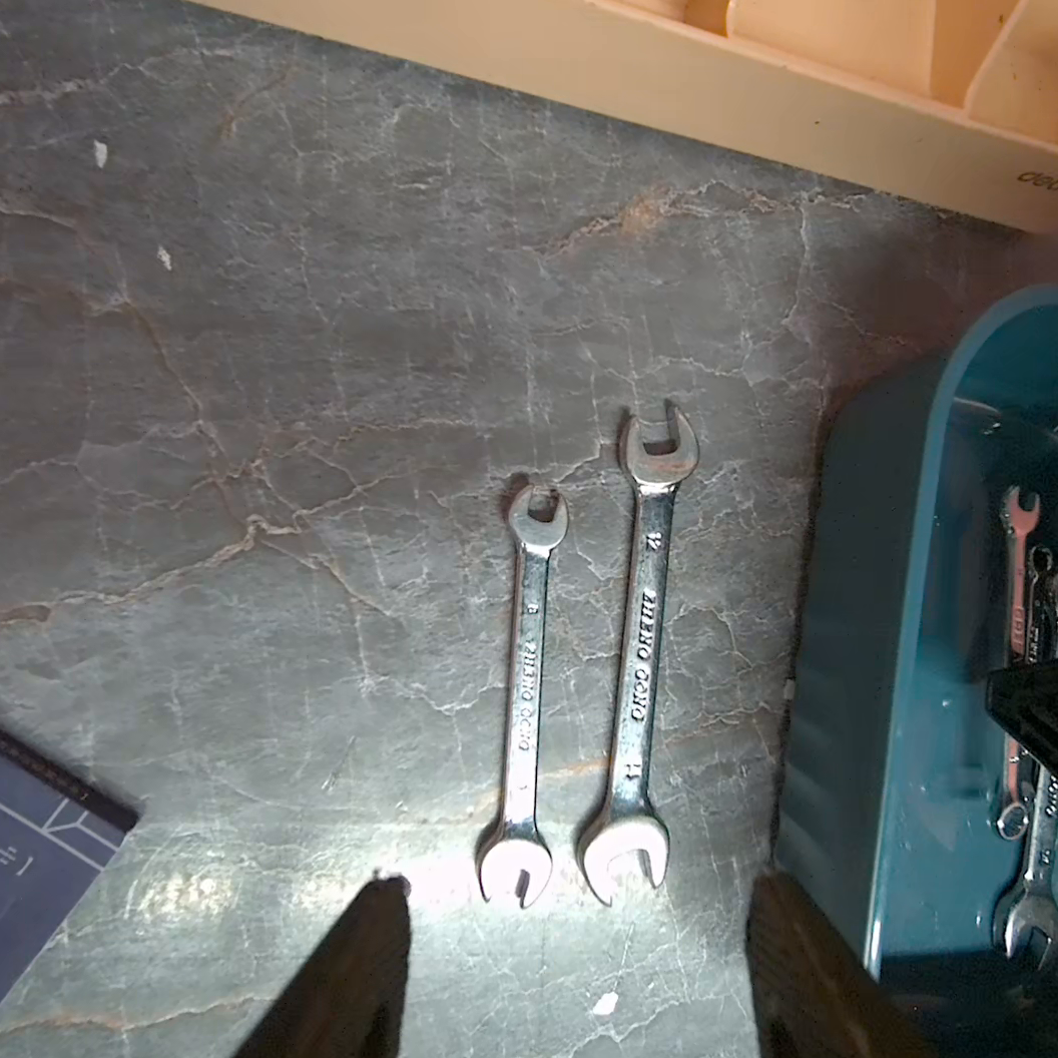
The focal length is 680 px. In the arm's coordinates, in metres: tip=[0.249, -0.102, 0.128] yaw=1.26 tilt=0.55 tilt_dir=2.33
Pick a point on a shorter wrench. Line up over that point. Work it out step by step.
Shorter wrench: at (1017, 516)
Where the gripper would land: (471, 703)
Gap right in the image ≈ 0.211 m
Gap up in the image ≈ 0.055 m
Image right, in the arm's axes = (cos(yaw), sin(yaw)) = (cos(1.26), sin(1.26)) = (0.306, 0.952)
Image up, in the arm's axes = (-sin(yaw), cos(yaw)) = (-0.952, 0.306)
Move = gap right × image right + gap up × image up = 0.211 × (0.306, 0.952) + 0.055 × (-0.952, 0.306) = (0.012, 0.218) m
Target = tip + move = (0.249, -0.102) + (0.012, 0.218) = (0.261, 0.116) m
Length of the move = √(0.012² + 0.218²) = 0.218 m
Lined up to begin with (within 0.02 m)? 0.218 ≥ 0.02, so no
